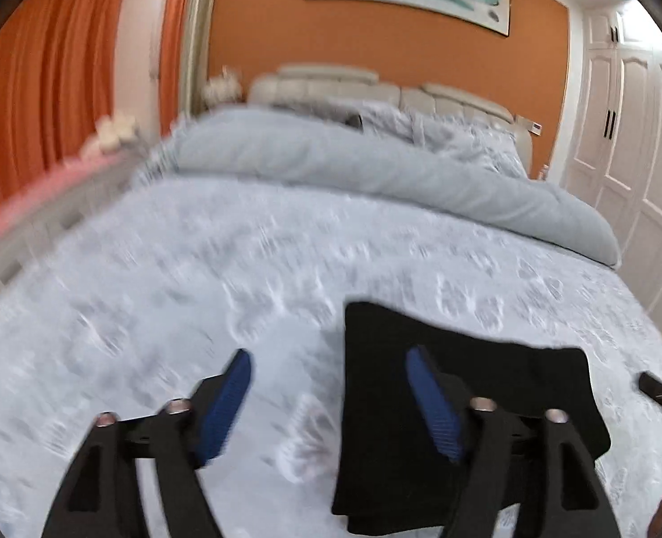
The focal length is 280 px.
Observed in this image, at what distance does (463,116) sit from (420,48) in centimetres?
58.7

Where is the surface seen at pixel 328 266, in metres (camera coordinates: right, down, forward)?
(-0.004, -0.003, 0.455)

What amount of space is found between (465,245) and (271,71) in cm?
181.0

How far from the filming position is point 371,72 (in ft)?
4.668

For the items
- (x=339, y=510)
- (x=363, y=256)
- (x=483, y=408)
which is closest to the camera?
(x=483, y=408)

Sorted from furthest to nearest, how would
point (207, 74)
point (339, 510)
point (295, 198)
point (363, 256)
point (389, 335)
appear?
point (207, 74), point (295, 198), point (363, 256), point (389, 335), point (339, 510)

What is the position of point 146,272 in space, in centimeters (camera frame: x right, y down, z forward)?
(-31.0, 0.3, 38.9)

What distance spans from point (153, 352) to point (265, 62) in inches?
79.85

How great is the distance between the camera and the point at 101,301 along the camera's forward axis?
1.038ft

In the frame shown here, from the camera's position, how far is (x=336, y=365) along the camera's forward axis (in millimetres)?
296

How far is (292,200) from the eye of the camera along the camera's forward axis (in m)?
0.683

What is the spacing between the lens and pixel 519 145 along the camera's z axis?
4.409 feet

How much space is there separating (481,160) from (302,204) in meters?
0.879

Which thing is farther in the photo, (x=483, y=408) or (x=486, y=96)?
(x=486, y=96)

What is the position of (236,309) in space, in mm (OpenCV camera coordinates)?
(-126, 53, 351)

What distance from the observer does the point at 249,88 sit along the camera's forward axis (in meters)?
1.635

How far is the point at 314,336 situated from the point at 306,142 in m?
0.664

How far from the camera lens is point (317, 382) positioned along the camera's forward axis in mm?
276

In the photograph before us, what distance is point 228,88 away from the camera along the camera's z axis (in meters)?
1.539

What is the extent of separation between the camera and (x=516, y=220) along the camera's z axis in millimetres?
685

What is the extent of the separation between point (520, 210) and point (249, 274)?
76.8 centimetres

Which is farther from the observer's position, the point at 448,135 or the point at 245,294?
the point at 448,135

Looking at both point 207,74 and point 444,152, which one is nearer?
point 444,152
